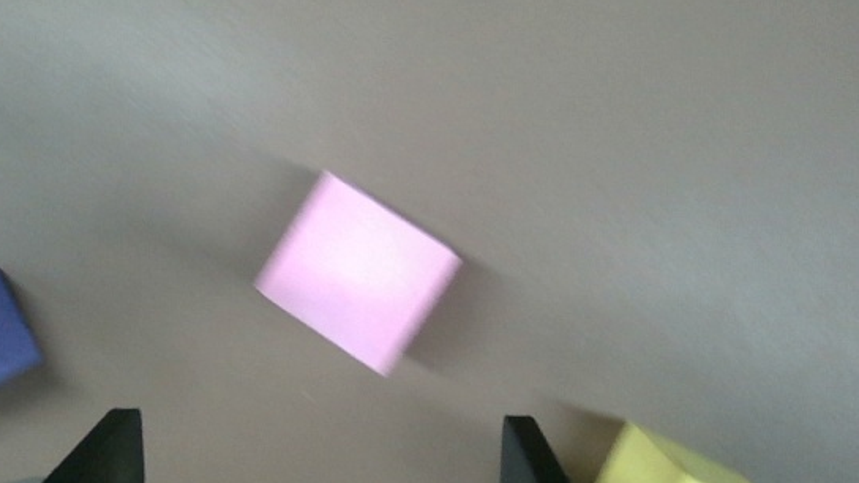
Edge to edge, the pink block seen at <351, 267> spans 67 millimeters.
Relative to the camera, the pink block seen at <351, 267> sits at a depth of 256 millimeters.
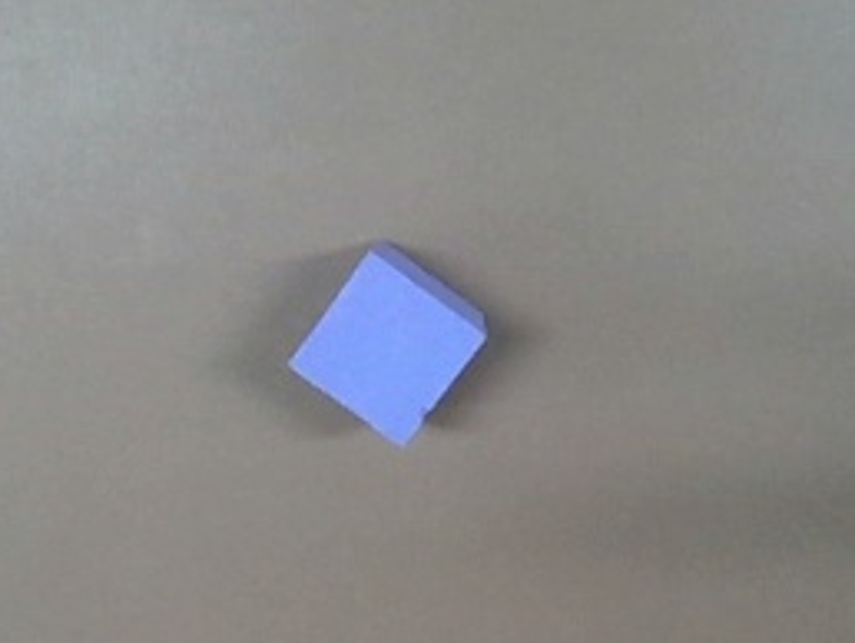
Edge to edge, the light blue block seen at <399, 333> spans 58 millimeters.
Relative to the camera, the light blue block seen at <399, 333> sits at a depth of 526 millimeters.
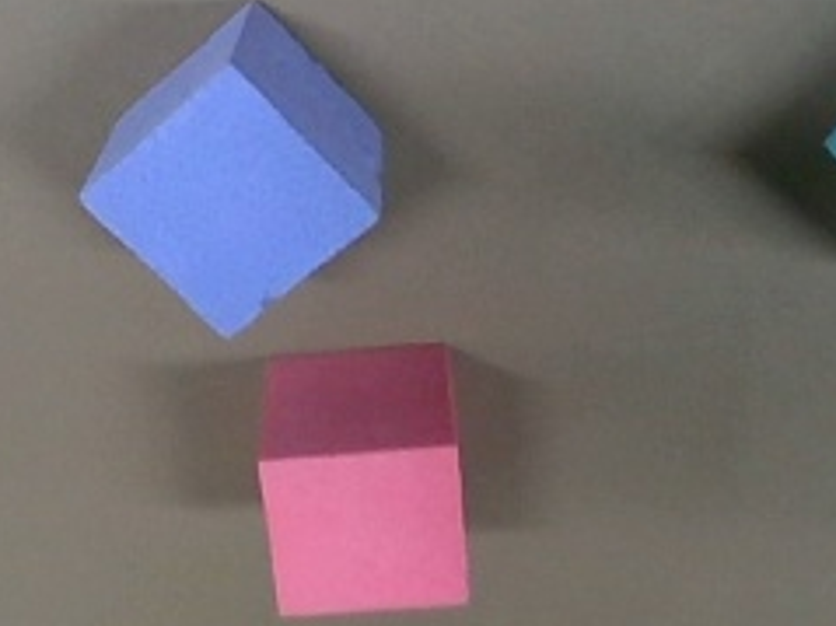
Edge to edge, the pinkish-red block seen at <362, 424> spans 58 millimeters.
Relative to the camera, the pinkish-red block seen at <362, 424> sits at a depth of 413 millimeters.
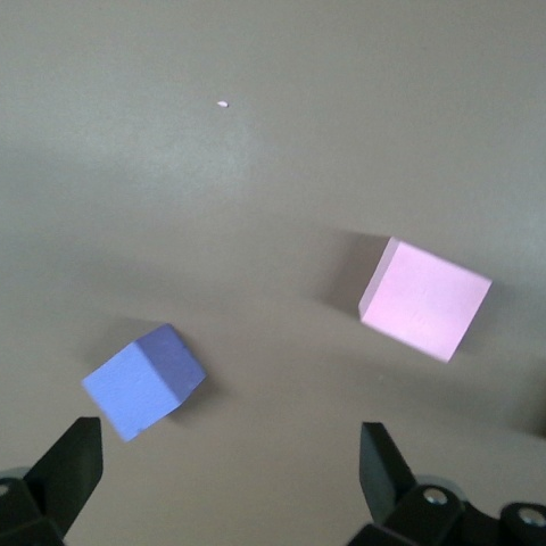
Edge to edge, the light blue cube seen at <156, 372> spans 59 millimeters.
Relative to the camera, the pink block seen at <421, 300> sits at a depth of 288 millimeters.
